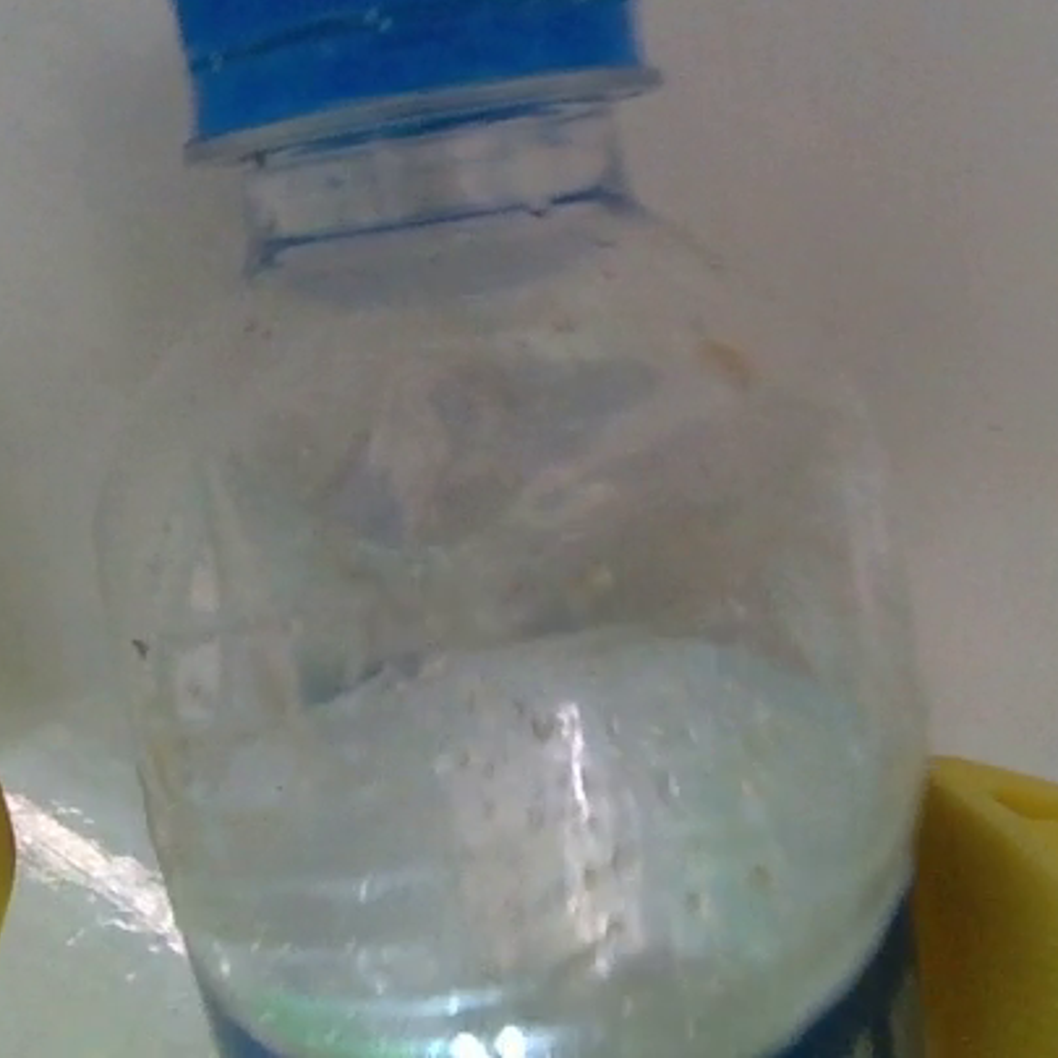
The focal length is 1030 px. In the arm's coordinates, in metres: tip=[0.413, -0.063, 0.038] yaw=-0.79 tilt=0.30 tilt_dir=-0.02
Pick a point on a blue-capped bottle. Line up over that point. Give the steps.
Blue-capped bottle: pixel (523, 589)
Going straight down, the gripper lands at: (436, 811)
Error right in the image ≈ 0.004 m
Error up in the image ≈ 0.027 m
Image right, in the arm's axes = (cos(yaw), sin(yaw)) = (cos(-0.79), sin(-0.79)) = (0.704, -0.710)
Image up, in the arm's axes = (-sin(yaw), cos(yaw)) = (0.710, 0.704)
Move = error right · image right + error up · image up = 0.004 · (0.704, -0.710) + 0.027 · (0.710, 0.704) = (0.022, 0.016) m
Target = tip + move = (0.413, -0.063) + (0.022, 0.016) = (0.435, -0.047) m
Length of the move = √(0.022² + 0.016²) = 0.027 m
Lined up before the move (within 0.02 m)? 0.027 ≥ 0.02, so no
